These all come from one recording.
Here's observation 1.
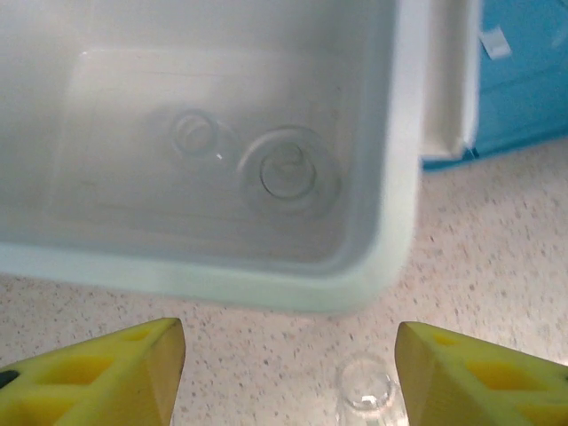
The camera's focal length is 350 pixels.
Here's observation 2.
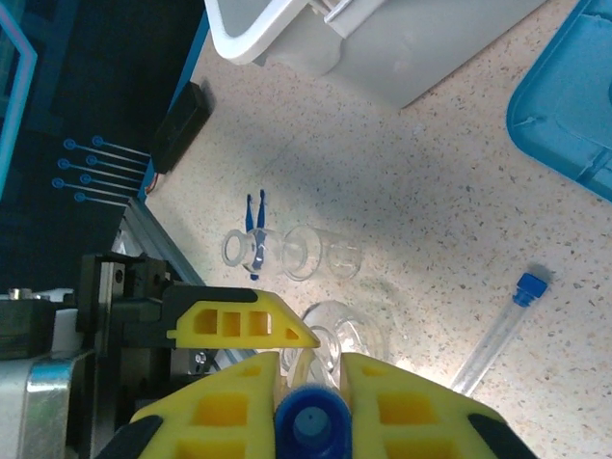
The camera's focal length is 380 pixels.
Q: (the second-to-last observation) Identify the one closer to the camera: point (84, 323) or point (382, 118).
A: Point (382, 118), by the look of it.
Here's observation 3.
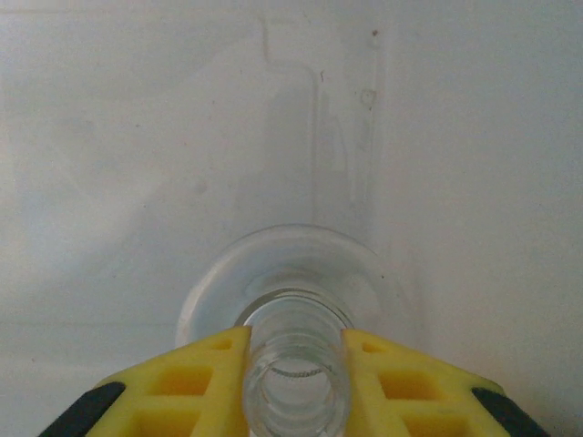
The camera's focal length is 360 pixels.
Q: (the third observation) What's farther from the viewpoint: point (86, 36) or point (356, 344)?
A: Point (86, 36) is further away.
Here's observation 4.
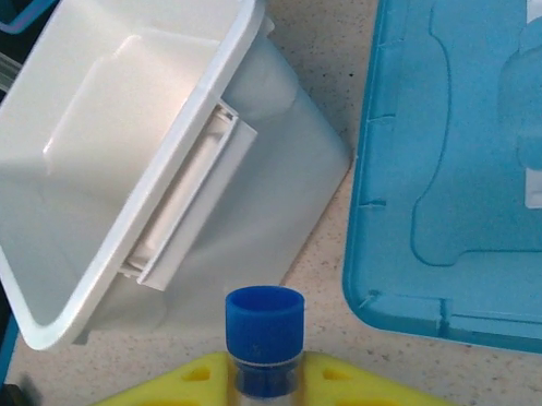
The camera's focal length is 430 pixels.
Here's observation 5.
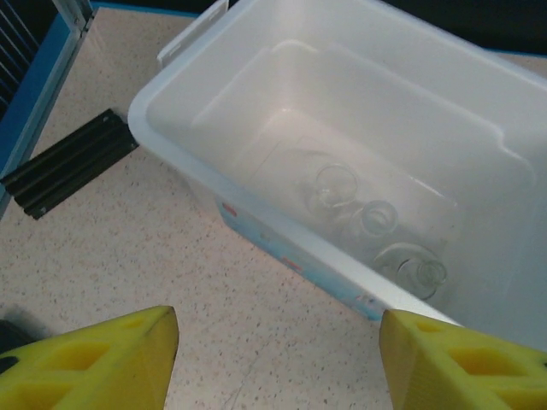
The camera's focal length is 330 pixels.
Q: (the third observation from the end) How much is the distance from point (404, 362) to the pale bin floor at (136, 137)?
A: roughly 133 millimeters
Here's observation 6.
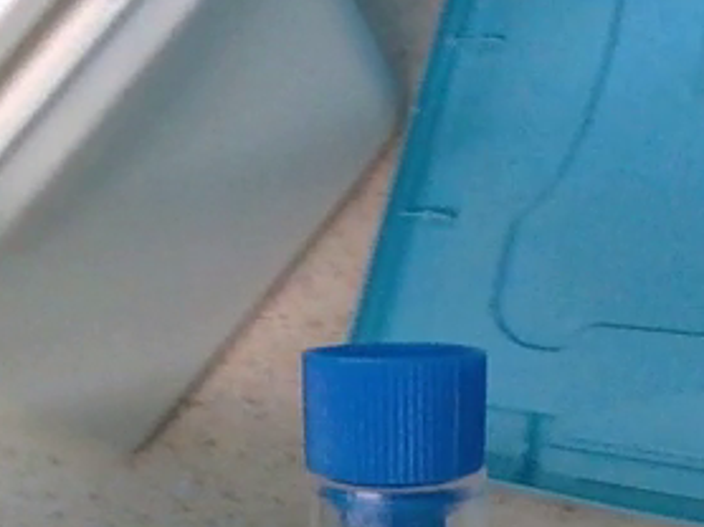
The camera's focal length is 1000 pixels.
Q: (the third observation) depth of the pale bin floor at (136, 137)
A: Maybe 148 millimeters.
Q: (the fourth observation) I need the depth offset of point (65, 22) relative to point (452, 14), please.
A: Looks like 88 millimeters.
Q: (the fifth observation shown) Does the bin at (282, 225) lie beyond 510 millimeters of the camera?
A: no
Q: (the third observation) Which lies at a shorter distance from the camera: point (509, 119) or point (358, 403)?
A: I'd say point (358, 403).
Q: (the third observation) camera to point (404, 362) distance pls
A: About 71 millimeters.
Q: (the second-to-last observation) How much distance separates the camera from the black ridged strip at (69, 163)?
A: Around 395 millimeters.
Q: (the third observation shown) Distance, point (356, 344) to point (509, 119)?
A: I'd say 123 millimeters.
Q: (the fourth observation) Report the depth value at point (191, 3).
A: 281 millimeters.
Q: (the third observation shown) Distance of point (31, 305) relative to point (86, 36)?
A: 126 millimeters
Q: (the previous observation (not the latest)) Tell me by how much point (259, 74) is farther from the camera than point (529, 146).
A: Point (259, 74) is 59 millimeters farther back.
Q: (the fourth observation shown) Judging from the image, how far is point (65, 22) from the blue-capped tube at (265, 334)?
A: Roughly 464 millimeters.
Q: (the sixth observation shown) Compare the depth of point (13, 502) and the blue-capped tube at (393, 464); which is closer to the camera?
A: Looks like the blue-capped tube at (393, 464).
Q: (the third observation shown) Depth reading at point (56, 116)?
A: Maybe 146 millimeters.
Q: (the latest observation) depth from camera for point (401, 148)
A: 366 millimeters, roughly.
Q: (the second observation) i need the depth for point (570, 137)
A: Its depth is about 241 millimeters.
